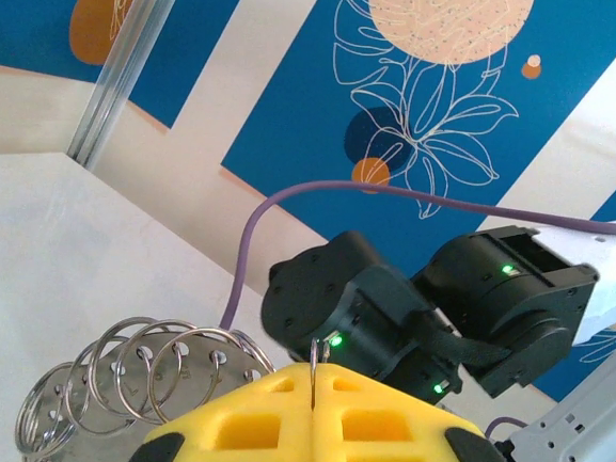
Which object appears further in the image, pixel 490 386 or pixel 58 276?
pixel 58 276

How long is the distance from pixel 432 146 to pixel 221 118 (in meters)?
0.357

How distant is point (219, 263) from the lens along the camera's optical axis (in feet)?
2.541

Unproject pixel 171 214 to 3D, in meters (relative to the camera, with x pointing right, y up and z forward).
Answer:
(-0.253, 0.030, 0.776)

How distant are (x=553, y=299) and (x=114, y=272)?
49.0 centimetres

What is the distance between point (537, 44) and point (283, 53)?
1.259 ft

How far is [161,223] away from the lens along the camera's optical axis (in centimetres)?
78.3

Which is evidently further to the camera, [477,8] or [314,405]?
[477,8]

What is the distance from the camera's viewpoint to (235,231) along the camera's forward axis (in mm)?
757

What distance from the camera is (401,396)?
7.5 cm

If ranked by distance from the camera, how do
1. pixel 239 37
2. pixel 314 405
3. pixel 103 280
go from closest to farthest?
pixel 314 405, pixel 103 280, pixel 239 37

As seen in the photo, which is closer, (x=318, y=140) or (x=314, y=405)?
(x=314, y=405)

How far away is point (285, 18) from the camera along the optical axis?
67.0 cm

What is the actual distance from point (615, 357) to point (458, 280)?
230 mm

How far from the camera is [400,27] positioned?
64.0 cm

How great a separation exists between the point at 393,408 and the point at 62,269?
510 millimetres

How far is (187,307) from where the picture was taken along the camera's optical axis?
55.7 centimetres

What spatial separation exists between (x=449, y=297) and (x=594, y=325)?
81 millimetres

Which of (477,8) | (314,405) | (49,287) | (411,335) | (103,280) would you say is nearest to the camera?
(314,405)

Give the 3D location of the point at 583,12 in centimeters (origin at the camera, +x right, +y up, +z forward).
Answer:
(39.1, 31.1, 58.9)

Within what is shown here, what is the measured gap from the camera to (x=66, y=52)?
24.47 inches

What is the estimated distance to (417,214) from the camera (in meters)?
0.690

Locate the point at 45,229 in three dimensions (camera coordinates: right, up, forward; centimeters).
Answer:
(-33.0, 0.1, 52.4)
